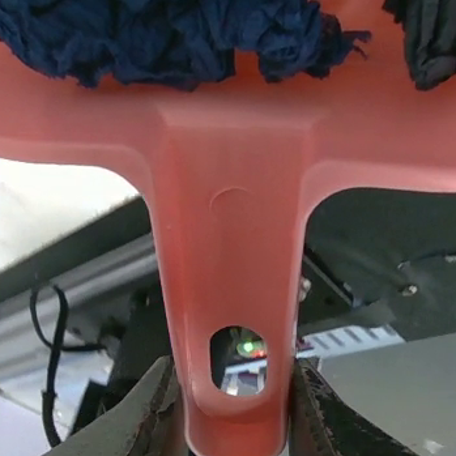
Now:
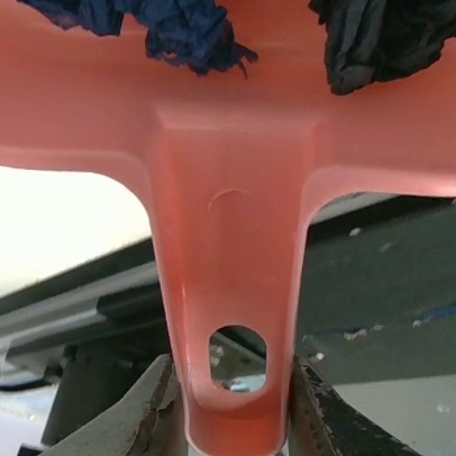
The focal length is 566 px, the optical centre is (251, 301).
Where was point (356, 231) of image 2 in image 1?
out of view
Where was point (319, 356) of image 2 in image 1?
[412, 289]
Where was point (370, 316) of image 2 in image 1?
out of view
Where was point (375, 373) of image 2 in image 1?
out of view
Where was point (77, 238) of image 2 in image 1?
hidden
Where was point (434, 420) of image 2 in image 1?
out of view
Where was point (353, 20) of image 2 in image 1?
moved
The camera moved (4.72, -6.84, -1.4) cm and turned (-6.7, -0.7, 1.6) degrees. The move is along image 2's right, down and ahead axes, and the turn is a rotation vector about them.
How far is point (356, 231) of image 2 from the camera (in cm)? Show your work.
Match in image 1: out of view, so can't triangulate
Depth by eye ≈ 20.1 cm
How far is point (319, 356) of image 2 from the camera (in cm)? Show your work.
Match in image 1: (412, 289)
Lens distortion: small
Without the rotation = (412, 289) rotated by (6.7, 0.7, -1.6) degrees = (420, 217)
Disparity in y = 217 − 356 = -139 px
Pixels from centre = 217 − 301 = -84 px
Depth = (focal length × move down − pixels from centre × move ahead) / disparity = (566 × (-6.84) − (-84) × (-1.4)) / (-139) = (-3871.44 − 117.6) / (-139) = -3989.04 / (-139) = 28.7 cm
